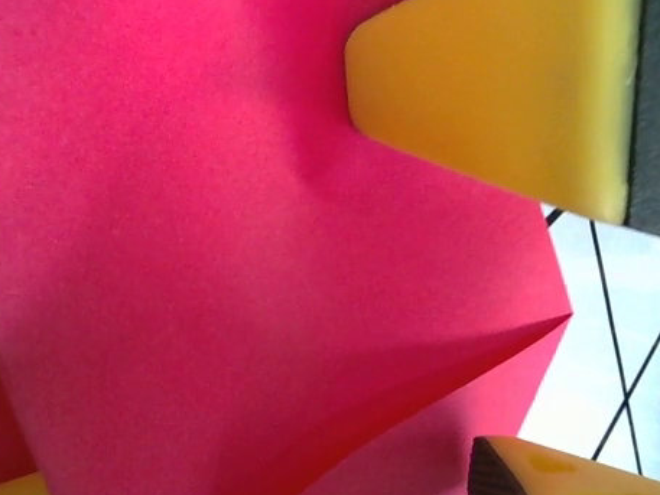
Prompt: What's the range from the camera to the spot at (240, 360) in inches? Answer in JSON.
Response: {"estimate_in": 2.9}

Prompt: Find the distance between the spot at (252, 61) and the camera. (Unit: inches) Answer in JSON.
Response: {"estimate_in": 2.7}

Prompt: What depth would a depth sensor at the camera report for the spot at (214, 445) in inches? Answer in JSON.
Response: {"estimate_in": 2.9}

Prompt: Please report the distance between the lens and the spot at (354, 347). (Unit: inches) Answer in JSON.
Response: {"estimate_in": 3.4}

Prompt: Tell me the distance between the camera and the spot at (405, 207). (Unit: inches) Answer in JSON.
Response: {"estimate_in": 3.4}

